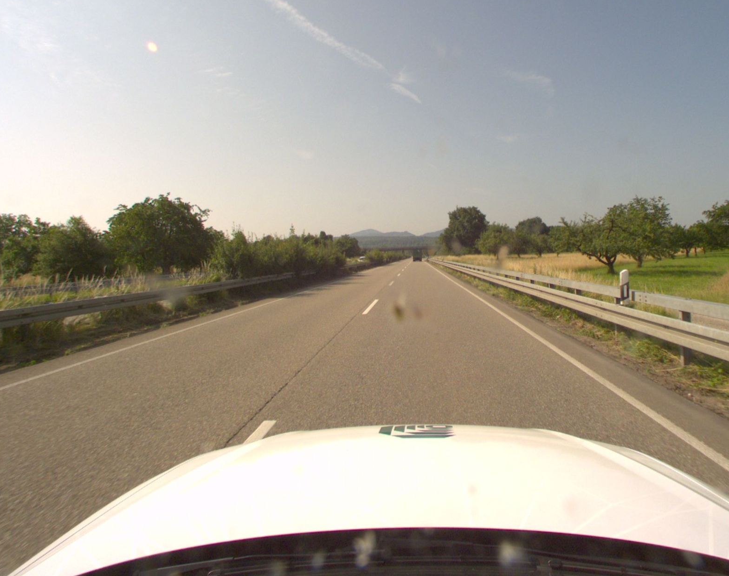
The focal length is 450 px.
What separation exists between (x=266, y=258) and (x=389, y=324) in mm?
12298

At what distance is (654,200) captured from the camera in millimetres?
71685

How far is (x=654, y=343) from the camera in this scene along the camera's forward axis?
6.24 m

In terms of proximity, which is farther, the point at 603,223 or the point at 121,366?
the point at 603,223

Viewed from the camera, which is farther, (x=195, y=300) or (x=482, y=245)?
(x=482, y=245)

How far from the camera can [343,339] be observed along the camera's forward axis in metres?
8.42

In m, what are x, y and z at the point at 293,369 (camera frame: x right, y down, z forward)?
(-0.91, 1.07, 6.27)

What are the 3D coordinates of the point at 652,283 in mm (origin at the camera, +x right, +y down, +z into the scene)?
(18839, -235, 27638)

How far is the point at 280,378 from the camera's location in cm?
591

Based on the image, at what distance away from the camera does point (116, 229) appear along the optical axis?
4996 cm

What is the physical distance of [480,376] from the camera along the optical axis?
5548 mm

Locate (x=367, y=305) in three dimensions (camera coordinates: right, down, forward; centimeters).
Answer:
(17, 51, 1415)

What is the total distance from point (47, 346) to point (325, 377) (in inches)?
245

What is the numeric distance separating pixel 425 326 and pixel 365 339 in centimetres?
185

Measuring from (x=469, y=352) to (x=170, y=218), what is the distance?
50.6 metres

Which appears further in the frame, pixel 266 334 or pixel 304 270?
pixel 304 270

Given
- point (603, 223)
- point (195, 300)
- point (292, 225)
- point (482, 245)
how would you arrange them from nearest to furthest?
point (195, 300) < point (292, 225) < point (603, 223) < point (482, 245)

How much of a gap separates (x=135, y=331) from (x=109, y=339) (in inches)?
43.7

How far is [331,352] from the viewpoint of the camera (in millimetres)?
7263

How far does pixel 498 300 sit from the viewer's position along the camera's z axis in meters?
14.6

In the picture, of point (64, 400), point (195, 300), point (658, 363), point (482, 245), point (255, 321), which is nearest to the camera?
point (64, 400)

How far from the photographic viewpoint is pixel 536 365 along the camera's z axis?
6.07 m

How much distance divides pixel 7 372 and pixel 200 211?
50.6 meters
